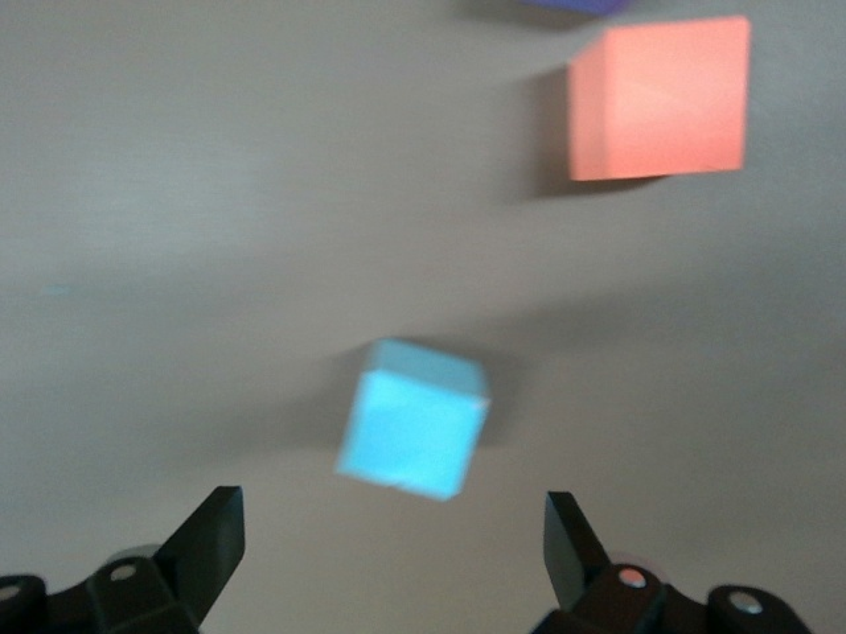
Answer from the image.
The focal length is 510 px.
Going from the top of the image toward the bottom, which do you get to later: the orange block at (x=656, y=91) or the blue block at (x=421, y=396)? the blue block
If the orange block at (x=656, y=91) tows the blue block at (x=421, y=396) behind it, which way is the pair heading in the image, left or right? right
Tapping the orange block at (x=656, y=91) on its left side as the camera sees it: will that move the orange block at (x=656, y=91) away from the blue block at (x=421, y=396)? yes
